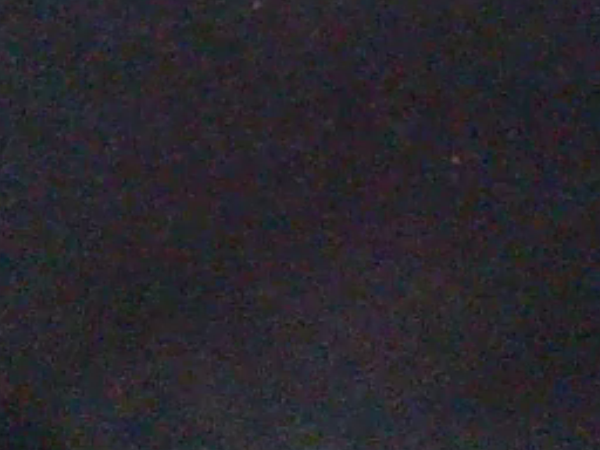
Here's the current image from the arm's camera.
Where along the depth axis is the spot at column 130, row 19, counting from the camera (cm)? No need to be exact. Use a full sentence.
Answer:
The distance between the lens and the spot at column 130, row 19 is 8 centimetres.
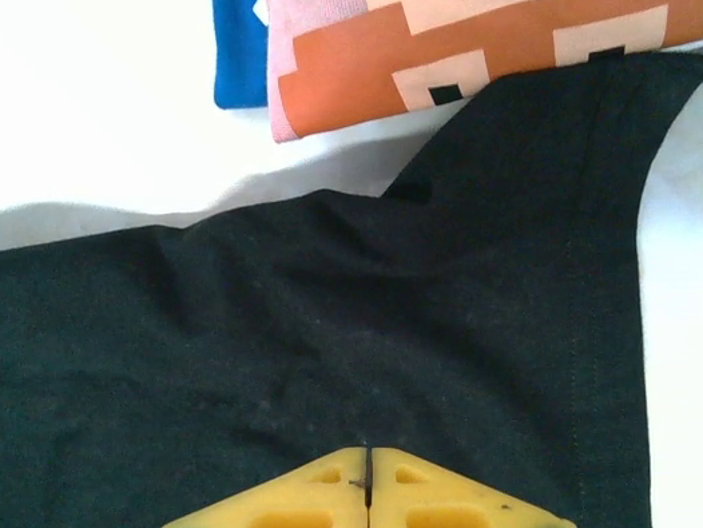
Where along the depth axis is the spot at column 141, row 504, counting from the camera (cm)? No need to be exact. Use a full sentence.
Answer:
The distance between the lens and the spot at column 141, row 504 is 18 centimetres.
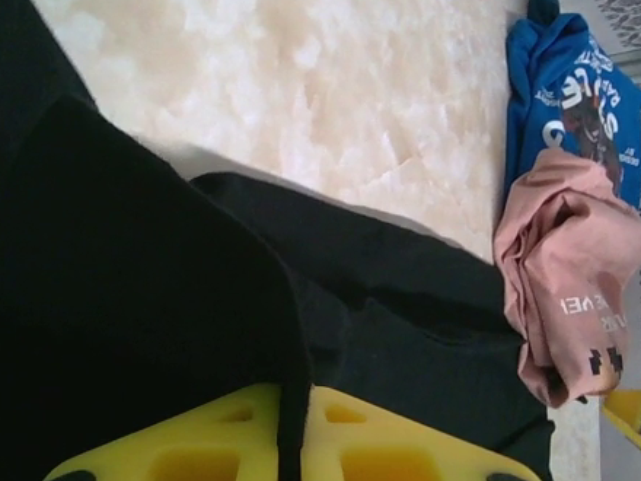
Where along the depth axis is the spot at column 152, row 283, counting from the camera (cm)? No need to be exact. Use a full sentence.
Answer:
The distance between the lens and the spot at column 152, row 283 is 11 centimetres.
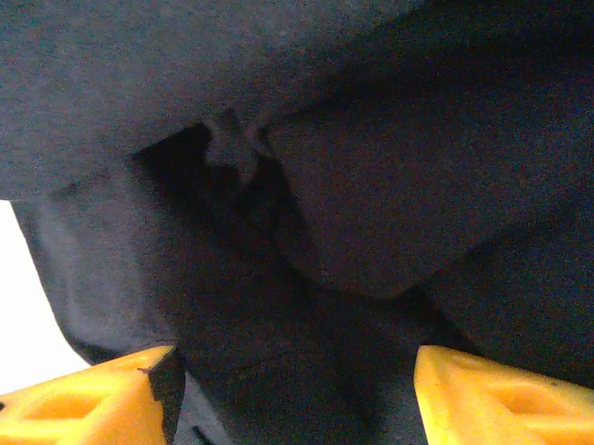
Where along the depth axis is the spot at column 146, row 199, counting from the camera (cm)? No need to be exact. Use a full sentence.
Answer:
The distance between the lens and the spot at column 146, row 199 is 10 centimetres.
